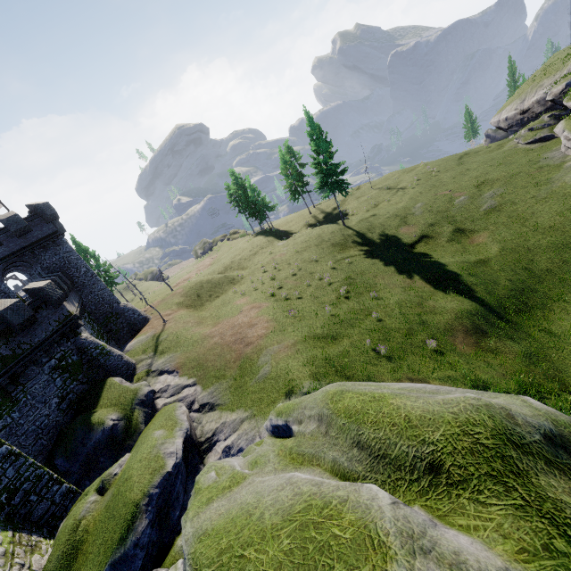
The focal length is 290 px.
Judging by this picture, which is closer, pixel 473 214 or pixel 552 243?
pixel 552 243

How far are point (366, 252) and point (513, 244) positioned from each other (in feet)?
43.8

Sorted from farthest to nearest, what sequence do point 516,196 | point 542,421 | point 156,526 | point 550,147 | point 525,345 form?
point 550,147 → point 516,196 → point 525,345 → point 156,526 → point 542,421

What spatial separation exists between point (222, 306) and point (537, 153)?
131ft

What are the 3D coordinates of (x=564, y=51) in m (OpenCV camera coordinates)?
(41.29, -34.68, 42.28)

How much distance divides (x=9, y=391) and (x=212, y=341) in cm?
1310

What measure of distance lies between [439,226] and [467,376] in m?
21.4

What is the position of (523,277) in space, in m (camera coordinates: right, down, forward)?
(18.96, -0.68, 22.77)

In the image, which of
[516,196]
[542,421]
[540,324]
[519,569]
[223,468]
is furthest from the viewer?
[516,196]

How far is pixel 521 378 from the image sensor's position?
16.0 meters

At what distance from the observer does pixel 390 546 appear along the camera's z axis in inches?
54.7

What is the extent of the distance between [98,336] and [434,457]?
32142mm

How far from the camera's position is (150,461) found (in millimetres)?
13516

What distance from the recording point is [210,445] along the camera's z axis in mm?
16922

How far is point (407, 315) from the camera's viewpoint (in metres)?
21.5

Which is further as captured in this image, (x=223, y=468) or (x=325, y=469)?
(x=223, y=468)

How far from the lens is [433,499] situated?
7.02 ft

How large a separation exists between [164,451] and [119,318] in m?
22.7

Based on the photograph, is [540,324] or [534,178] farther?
[534,178]

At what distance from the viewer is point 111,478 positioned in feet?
46.4

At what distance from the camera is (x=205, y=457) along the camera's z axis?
55.1ft

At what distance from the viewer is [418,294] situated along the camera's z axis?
23547mm

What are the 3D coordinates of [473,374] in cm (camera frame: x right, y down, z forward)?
(1060, 501, 1611)
